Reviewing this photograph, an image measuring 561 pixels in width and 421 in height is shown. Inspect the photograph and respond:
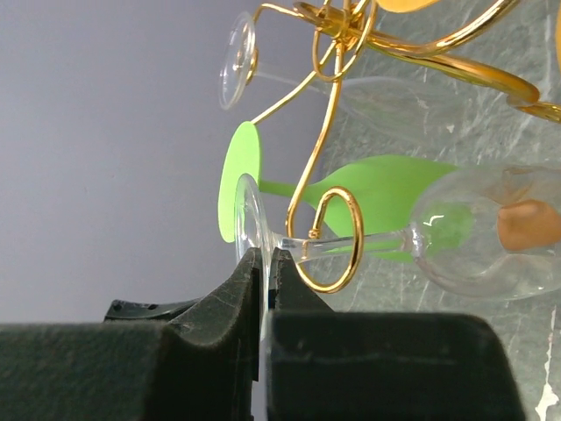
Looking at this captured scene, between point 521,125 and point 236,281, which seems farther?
point 521,125

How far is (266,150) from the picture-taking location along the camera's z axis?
2.651ft

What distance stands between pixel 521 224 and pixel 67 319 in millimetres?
715

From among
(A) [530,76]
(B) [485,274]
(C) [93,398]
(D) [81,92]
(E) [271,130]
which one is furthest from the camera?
(E) [271,130]

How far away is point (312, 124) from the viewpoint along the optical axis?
85.0 cm

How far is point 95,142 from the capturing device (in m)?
0.677

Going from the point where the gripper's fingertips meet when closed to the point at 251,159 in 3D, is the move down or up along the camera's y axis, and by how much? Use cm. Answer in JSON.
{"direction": "up", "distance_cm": 5.0}

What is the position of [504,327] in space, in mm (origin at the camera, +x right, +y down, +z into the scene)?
(247, 129, 413)

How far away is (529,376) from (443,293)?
0.135 meters

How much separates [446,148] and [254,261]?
48.3cm

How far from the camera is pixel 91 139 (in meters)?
0.675

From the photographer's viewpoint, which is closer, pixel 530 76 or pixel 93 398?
pixel 93 398

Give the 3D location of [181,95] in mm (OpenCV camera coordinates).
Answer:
(-191, -223, 736)

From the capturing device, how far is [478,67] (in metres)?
0.194

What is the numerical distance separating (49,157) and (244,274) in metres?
0.673

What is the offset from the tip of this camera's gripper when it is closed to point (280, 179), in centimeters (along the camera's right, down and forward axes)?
(0.4, -8.5, 67.1)

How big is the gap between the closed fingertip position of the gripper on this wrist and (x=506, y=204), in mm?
118

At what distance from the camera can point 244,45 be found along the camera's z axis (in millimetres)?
274

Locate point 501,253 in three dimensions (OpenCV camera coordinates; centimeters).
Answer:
(10.5, 2.0, 17.8)

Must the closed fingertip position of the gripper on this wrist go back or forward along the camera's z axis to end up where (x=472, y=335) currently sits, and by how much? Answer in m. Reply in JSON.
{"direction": "back", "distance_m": 0.116}

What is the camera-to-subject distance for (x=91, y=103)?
674 millimetres

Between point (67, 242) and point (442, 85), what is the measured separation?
665 mm

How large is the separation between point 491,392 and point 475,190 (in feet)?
0.579

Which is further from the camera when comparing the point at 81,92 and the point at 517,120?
the point at 81,92

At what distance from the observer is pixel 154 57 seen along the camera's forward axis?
0.714 metres

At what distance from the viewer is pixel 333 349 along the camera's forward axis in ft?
0.105

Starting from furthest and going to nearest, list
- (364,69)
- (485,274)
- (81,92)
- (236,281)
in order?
(364,69), (81,92), (485,274), (236,281)
